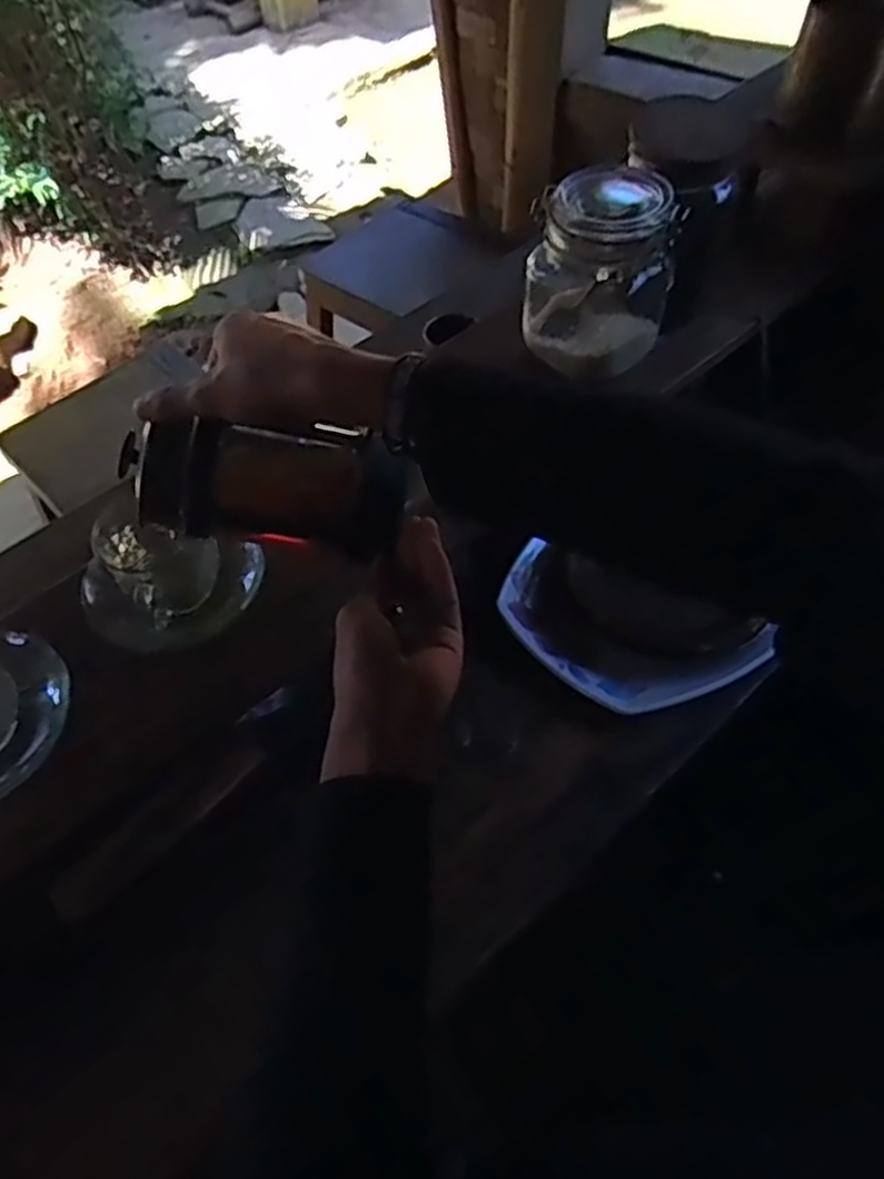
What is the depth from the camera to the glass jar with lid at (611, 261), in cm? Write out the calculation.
Edges: (601, 167), (601, 380)
True span across the view: about 18.3 cm
Span in the image = 380 - 167 = 213 px
Focal length: about 790 px
Distance = focal length * true span / span in the image = 790 * 18.3 / 213 = 67.9 cm
